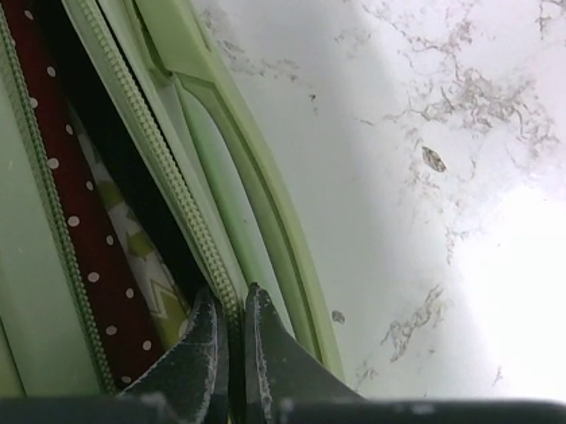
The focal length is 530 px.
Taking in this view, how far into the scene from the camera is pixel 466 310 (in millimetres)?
225

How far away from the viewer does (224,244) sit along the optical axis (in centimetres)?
13.8

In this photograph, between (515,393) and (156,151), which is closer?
(156,151)

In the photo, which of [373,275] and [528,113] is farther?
[373,275]

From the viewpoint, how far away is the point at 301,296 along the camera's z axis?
167 mm

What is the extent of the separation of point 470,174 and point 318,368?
152mm

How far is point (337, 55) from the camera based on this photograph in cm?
22.5

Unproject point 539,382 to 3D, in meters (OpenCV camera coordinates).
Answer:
(0.106, 0.071, 0.221)

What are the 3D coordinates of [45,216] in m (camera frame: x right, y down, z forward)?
(-0.062, 0.001, 0.133)

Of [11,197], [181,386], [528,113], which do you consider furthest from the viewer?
[528,113]

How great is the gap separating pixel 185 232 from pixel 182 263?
0.012 m

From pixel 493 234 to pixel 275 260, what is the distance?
103 millimetres

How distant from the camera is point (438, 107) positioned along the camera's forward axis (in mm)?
217

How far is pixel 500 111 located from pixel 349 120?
59 millimetres

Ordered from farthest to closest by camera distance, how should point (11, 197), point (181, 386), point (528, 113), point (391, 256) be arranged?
1. point (391, 256)
2. point (528, 113)
3. point (11, 197)
4. point (181, 386)

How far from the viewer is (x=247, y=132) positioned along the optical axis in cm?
16.5

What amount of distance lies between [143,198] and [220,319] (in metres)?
0.046

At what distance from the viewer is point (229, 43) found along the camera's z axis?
9.32 inches

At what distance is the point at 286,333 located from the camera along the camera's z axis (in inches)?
4.22

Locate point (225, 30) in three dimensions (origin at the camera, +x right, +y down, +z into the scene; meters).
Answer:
(-0.026, -0.081, 0.236)

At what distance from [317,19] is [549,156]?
10.8 cm

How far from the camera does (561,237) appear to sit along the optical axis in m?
0.211

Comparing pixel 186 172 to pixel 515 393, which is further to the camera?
pixel 515 393
